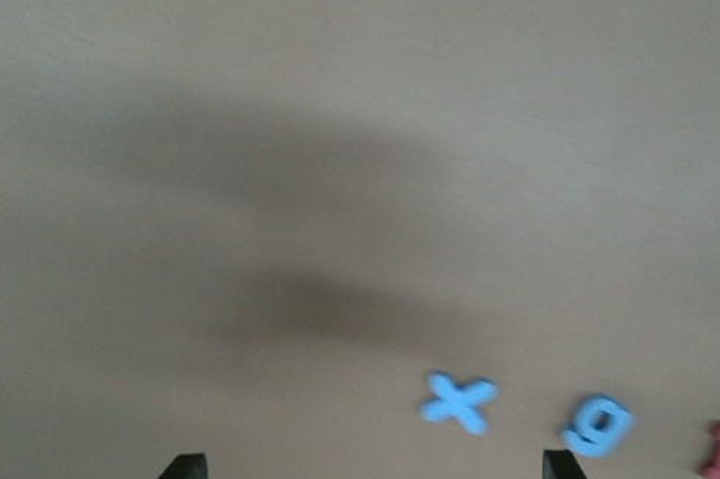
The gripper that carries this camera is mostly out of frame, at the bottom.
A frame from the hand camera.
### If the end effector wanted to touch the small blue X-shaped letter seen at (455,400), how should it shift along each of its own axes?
Right by 3.3 cm / down by 3.0 cm / forward by 12.1 cm.

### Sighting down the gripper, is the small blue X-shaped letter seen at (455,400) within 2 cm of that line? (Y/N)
N.

